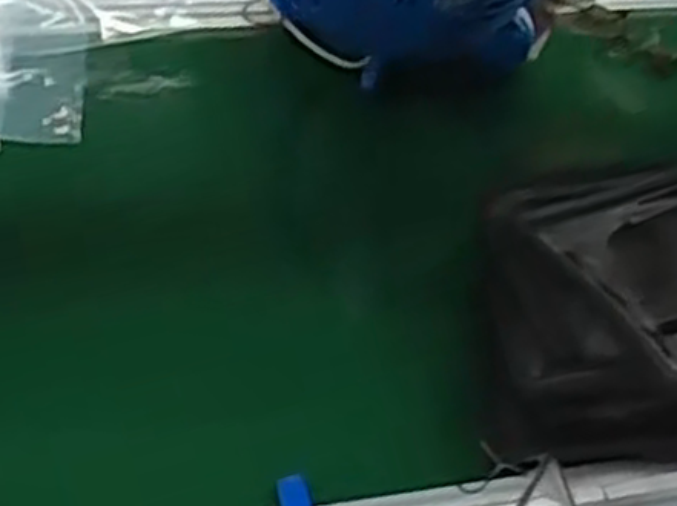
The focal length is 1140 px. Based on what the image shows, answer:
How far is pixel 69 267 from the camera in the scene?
2.494 feet

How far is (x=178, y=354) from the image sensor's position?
29.50 inches

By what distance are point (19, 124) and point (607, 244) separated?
42.9 cm

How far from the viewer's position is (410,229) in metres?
0.99

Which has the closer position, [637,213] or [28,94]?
[637,213]

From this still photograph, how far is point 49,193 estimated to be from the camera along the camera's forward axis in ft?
2.58

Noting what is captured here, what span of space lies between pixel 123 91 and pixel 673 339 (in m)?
0.49

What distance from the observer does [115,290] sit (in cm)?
75.8

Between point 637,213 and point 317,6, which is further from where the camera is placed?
point 317,6

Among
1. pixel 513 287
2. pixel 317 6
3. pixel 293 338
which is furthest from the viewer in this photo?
pixel 317 6

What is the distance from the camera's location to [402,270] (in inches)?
37.96

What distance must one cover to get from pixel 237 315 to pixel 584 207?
248 mm

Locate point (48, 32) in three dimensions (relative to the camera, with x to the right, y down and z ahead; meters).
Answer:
(-0.224, -0.170, 0.906)

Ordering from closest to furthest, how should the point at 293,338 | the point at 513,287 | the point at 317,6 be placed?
the point at 513,287 → the point at 293,338 → the point at 317,6

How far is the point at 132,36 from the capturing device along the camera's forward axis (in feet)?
2.99

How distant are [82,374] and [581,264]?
0.34 metres

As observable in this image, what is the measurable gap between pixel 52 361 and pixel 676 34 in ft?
1.95

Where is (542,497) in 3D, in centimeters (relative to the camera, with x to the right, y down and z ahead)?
(10.3, 12.3, 56.6)

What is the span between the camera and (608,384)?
1.755 feet

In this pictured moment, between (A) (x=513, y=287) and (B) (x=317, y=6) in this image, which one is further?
(B) (x=317, y=6)

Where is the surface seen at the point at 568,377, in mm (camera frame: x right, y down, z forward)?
(112, 61, 549)

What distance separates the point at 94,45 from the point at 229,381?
0.31 metres

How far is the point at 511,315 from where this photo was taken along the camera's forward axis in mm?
597
